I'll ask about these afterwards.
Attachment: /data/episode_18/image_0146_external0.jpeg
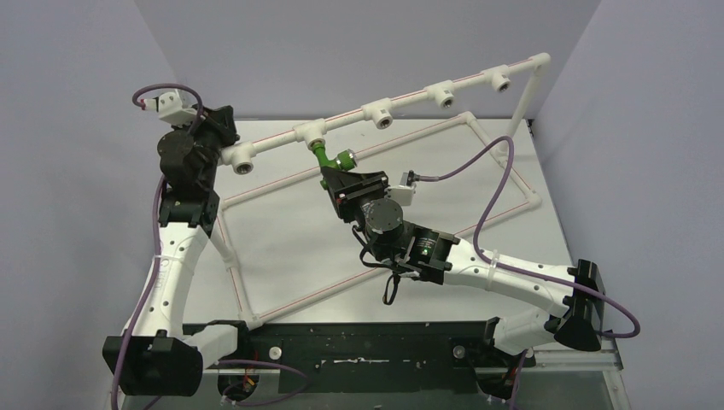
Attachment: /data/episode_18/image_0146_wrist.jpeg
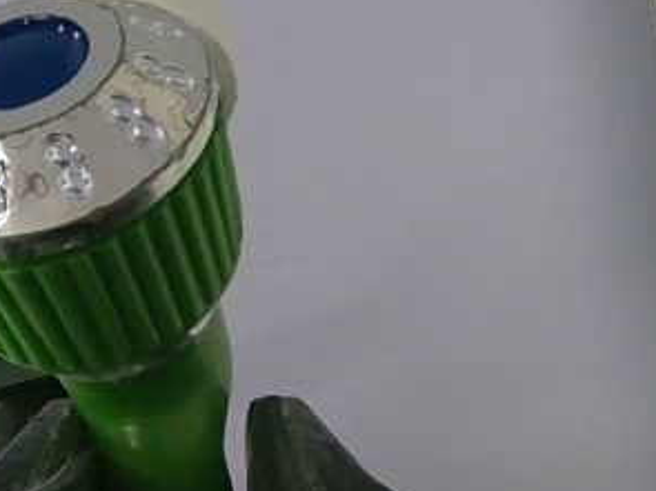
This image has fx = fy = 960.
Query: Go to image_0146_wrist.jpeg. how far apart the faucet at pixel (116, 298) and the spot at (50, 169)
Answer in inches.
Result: 0.6 in.
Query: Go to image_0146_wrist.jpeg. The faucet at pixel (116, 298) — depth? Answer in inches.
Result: 3.9 in.
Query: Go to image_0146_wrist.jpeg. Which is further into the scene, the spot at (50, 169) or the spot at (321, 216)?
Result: The spot at (321, 216).
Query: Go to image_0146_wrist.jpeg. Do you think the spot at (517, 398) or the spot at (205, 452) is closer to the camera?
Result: The spot at (205, 452).
